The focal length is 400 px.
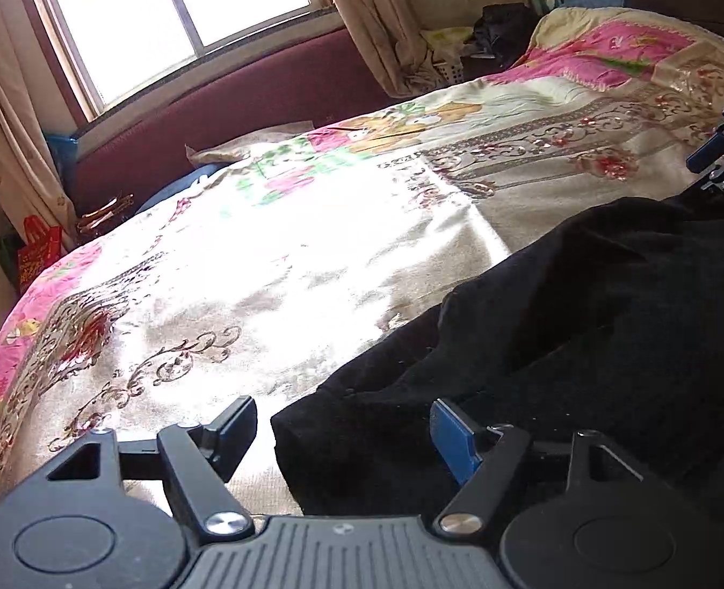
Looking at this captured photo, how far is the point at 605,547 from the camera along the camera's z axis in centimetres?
4.6

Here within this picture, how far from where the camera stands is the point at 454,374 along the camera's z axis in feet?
0.706

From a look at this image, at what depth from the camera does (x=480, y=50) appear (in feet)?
4.458

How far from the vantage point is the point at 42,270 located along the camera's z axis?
4.668ft

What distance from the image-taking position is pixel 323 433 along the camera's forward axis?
7.60 inches

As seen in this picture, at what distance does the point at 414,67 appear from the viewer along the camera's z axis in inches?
66.98

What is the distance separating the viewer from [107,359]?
1.176 feet

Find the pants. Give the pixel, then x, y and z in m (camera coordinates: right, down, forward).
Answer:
(581, 325), at (0.136, 0.018, 0.220)

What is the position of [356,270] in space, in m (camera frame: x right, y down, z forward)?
(-0.005, -0.022, 0.362)

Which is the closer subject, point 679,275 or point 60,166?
point 679,275

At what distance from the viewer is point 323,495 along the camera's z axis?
0.177 meters

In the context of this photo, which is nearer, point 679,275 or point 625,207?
point 679,275

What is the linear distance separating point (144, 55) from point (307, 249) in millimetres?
2006

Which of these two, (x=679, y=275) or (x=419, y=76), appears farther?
(x=419, y=76)

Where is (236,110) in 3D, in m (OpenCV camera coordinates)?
(-0.567, -0.852, 1.639)

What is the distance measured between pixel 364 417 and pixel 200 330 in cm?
22.8

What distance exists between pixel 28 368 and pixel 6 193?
167.0cm

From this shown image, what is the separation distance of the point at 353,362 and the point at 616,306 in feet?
0.571
